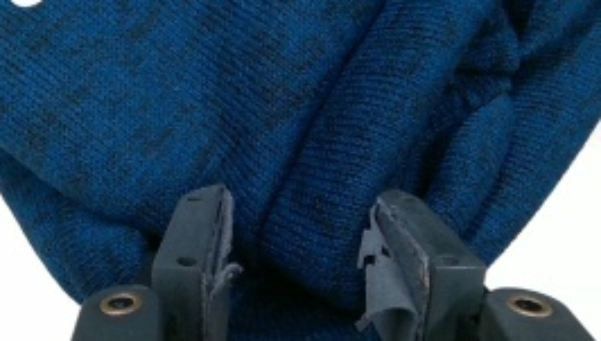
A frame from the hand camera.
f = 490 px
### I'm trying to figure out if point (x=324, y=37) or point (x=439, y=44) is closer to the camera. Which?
Point (x=439, y=44).

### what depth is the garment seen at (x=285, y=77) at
Roughly 137 millimeters.

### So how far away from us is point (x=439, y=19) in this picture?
Roughly 120 millimeters.

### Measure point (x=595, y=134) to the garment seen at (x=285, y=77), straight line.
Roughly 89 millimeters.

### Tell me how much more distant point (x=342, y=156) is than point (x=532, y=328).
Roughly 48 millimeters.

